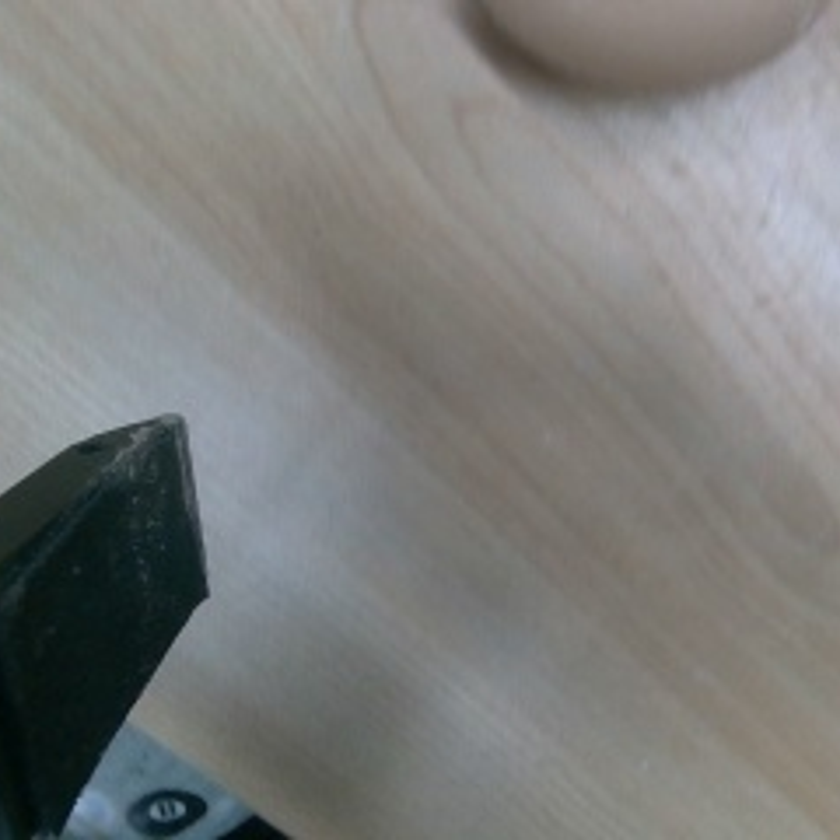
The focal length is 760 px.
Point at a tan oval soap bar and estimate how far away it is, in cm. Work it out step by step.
Pixel: (638, 43)
Edge pixels: (519, 43), (789, 43)
Size in the image = 789 − 519 = 270 px
Real size ≈ 4.2 cm
Distance = focal length × real size / size in the image = 760 × 4.2 / 270 = 11.8 cm
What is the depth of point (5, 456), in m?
0.135
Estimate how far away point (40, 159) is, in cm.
12.0
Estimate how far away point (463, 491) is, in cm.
13.9
